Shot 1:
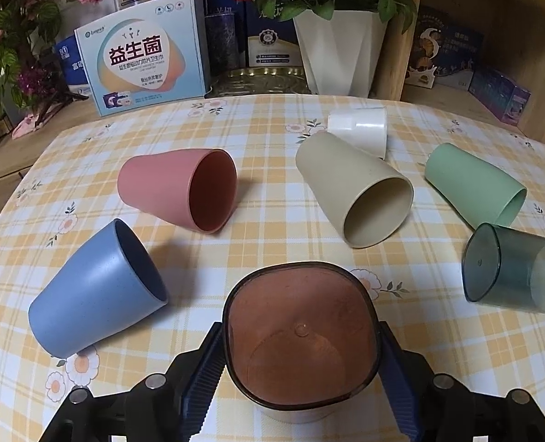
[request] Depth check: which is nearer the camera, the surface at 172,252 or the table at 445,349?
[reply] the table at 445,349
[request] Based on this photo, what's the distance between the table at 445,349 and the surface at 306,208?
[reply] about 17.6 centimetres
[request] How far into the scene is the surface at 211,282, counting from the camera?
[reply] about 21.8 centimetres
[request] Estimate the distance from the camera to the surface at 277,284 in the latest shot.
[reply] about 11.3 centimetres
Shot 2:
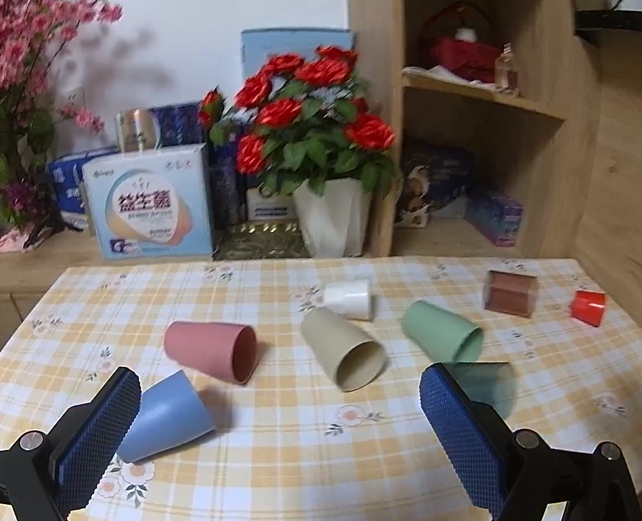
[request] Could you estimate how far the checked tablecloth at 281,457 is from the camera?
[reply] about 31.0 centimetres
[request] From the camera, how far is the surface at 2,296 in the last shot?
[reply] about 59.0 centimetres
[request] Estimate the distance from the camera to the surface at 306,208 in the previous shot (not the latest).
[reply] about 26.9 centimetres
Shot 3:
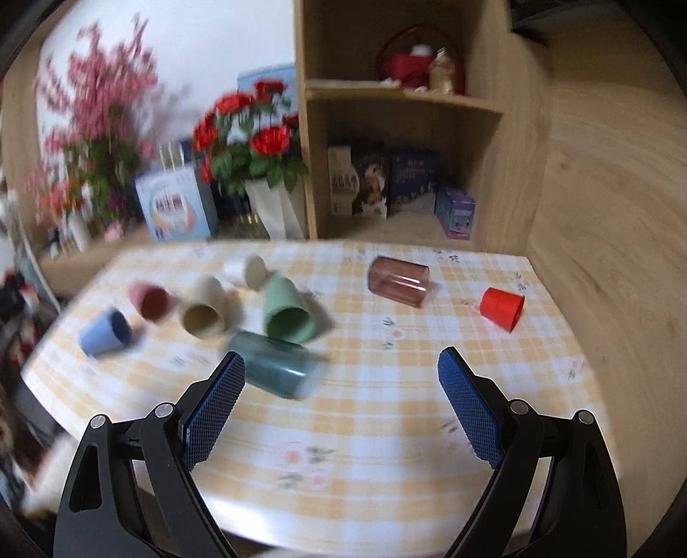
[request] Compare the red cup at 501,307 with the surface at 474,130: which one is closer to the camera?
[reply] the red cup at 501,307
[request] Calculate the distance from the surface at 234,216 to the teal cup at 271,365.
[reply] about 72.7 centimetres
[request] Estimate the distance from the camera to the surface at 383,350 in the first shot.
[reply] about 9.0 centimetres
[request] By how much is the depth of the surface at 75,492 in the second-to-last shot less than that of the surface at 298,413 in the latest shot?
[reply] 23.9 centimetres
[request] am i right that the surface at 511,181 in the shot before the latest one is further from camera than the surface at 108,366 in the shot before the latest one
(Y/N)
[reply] Y
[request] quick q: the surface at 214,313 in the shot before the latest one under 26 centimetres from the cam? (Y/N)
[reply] N
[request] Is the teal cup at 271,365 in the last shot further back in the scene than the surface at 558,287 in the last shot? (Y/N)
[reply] N
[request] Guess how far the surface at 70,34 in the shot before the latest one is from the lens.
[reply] about 54.8 centimetres
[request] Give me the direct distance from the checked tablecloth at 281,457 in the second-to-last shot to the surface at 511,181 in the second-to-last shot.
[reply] about 86.5 centimetres
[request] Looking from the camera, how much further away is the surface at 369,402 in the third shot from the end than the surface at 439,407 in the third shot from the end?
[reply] about 9.5 centimetres
